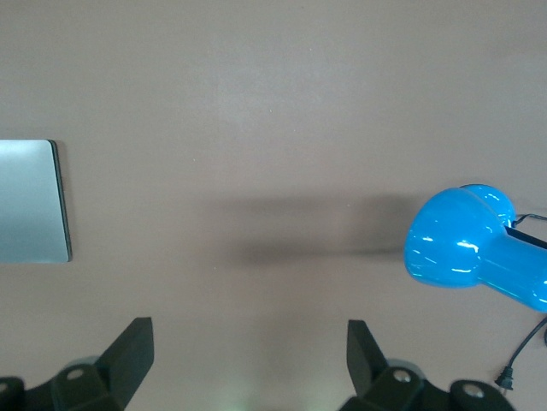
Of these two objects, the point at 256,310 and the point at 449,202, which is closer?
the point at 449,202

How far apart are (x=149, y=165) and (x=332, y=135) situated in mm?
305

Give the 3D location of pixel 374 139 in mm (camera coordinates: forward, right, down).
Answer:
(533, 160, -108)

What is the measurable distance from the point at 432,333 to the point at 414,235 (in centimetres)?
36.0

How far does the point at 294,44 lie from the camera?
50.4 cm

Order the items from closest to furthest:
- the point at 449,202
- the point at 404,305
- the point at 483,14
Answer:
the point at 449,202 < the point at 483,14 < the point at 404,305

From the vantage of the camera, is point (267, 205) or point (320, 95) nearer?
point (320, 95)

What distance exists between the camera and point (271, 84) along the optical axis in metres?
0.516

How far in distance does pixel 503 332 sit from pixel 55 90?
2.886 ft

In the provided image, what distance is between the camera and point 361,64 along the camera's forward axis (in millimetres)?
509

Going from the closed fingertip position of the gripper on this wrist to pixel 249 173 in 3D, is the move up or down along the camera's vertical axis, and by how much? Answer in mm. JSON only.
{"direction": "up", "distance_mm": 115}

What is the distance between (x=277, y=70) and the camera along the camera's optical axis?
1.680ft

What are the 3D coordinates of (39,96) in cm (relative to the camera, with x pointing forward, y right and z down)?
(52.3, -37.7, -17.6)

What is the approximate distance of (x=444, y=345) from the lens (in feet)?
1.999

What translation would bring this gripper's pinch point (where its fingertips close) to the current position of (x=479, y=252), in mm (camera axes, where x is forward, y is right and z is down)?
(147, 204, -17)

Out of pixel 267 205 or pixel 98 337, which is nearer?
pixel 267 205

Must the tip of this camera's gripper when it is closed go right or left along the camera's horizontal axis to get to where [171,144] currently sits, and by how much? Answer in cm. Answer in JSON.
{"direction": "left", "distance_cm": 15.9}

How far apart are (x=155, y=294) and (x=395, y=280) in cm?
43.0

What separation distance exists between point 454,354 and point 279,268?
1.213ft

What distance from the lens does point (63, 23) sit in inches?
19.71

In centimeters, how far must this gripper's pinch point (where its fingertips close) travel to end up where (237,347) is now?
49.8

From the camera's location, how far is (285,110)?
0.525m

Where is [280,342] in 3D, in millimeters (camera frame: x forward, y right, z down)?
(612, 10, 250)

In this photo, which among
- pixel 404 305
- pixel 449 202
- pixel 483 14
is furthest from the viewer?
pixel 404 305

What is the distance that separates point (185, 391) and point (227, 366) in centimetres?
10.4

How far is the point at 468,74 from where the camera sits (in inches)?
20.09

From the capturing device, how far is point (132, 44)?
506mm
